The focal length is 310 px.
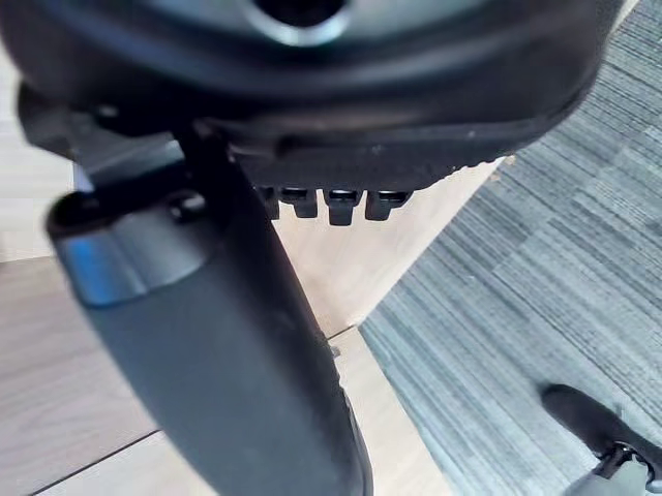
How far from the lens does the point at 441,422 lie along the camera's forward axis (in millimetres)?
740

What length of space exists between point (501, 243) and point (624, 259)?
17.6 cm

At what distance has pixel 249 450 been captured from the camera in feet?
0.20

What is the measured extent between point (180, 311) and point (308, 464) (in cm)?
4.4

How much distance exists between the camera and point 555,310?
0.55 metres

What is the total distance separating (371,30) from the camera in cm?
3.9

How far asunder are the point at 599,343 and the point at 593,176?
273 mm

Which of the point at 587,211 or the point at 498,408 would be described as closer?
the point at 587,211

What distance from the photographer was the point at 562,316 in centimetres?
54.1

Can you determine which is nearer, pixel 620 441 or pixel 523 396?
pixel 620 441

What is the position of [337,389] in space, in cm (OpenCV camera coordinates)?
(0.0, 3.2, 7.3)

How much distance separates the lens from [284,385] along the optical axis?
0.192 ft

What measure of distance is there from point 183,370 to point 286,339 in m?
0.02

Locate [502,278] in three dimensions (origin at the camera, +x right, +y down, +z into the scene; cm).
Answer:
(31.6, 5.1, 60.0)

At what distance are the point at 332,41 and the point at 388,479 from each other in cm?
73.0

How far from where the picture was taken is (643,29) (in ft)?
1.34

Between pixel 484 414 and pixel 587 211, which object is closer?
pixel 587 211

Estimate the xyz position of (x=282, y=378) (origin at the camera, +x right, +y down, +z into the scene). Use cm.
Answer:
(-1.0, 2.4, 5.8)

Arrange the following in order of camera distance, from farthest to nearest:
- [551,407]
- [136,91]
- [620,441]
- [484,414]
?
[484,414]
[551,407]
[620,441]
[136,91]

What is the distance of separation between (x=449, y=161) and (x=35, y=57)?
69 millimetres

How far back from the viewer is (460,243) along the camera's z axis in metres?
0.64

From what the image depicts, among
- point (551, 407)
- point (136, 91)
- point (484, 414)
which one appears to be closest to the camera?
point (136, 91)

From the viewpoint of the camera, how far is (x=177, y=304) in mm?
47
